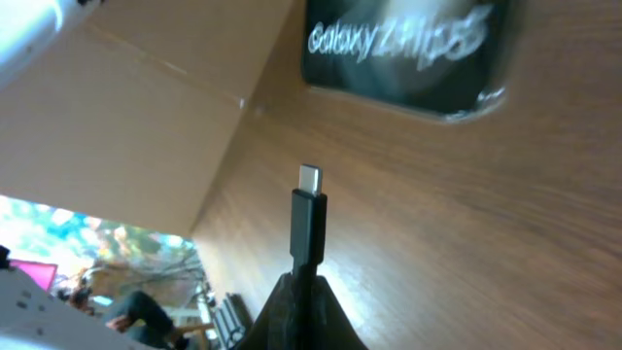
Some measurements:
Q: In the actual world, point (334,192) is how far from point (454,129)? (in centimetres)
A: 18.3
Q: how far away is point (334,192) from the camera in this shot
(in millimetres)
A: 456
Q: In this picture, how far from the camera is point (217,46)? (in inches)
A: 29.8
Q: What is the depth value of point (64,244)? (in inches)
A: 83.7
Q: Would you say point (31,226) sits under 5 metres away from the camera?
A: Yes
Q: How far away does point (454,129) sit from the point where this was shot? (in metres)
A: 0.339
